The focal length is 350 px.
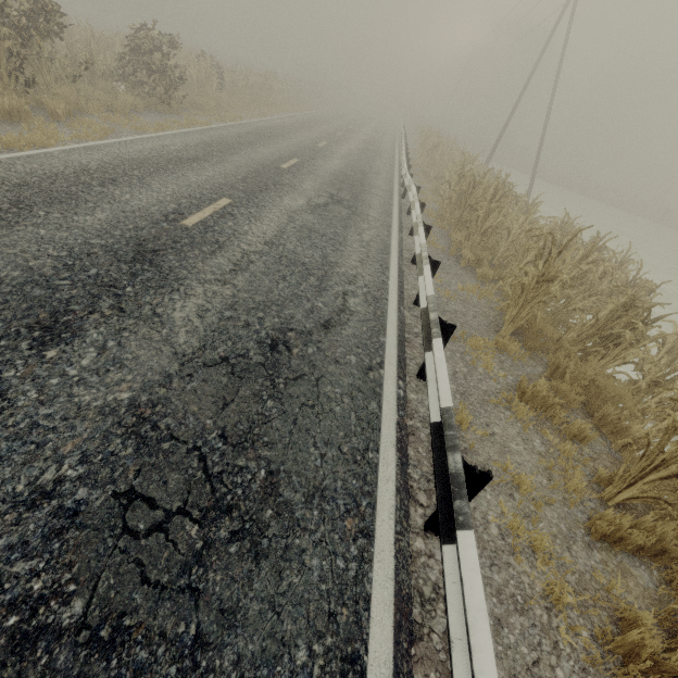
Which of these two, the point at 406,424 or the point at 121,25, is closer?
the point at 406,424

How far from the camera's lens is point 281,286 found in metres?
5.07

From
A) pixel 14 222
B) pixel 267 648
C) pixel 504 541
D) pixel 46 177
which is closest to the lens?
pixel 267 648

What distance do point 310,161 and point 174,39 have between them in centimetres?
697

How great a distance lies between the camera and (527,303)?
5924 mm

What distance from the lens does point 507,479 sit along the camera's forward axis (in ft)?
11.8

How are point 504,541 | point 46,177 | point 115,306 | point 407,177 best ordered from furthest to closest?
point 407,177 → point 46,177 → point 115,306 → point 504,541

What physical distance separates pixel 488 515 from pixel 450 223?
10347 millimetres

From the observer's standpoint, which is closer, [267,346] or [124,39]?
[267,346]

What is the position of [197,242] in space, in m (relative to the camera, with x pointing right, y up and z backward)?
(-2.17, 1.47, -5.34)

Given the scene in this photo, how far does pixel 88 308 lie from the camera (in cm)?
361

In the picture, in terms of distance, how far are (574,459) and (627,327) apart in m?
3.11

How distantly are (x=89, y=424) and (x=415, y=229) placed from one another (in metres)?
6.55

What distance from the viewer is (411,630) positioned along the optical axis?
2346 millimetres

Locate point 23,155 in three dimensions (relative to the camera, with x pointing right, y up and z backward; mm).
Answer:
(-5759, 3340, -6417)

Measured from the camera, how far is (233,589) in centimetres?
213

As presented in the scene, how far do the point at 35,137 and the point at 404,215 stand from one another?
921 cm

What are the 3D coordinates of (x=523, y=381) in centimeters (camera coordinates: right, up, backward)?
(257, -60, -482)

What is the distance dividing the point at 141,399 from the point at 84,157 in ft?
22.4

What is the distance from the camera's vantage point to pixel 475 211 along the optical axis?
939cm

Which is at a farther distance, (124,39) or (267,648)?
(124,39)

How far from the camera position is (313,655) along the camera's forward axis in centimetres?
201
